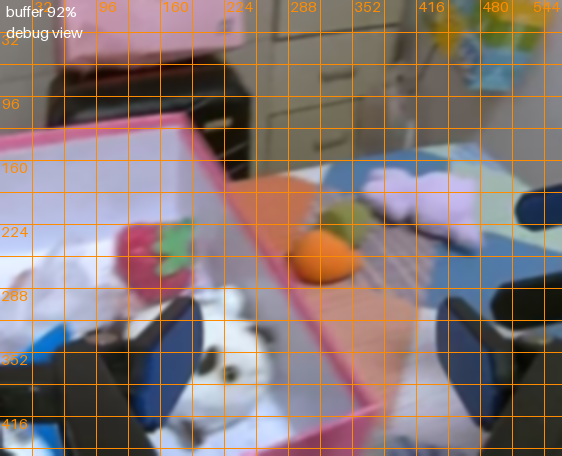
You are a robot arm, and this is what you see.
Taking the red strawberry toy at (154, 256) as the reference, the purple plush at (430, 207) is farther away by 118 mm.
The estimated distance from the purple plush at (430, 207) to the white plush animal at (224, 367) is 264 mm.
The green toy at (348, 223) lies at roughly 497 mm from the camera.
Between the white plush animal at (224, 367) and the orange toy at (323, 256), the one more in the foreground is the white plush animal.
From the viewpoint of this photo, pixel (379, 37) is 1430 mm away.
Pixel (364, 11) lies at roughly 1364 mm from the camera.
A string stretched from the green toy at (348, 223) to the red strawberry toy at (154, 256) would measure 168 mm.
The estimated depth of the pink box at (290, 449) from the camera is 246 mm.
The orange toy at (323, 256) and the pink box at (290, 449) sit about 234 mm from each other.
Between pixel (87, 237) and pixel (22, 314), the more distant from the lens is pixel (87, 237).
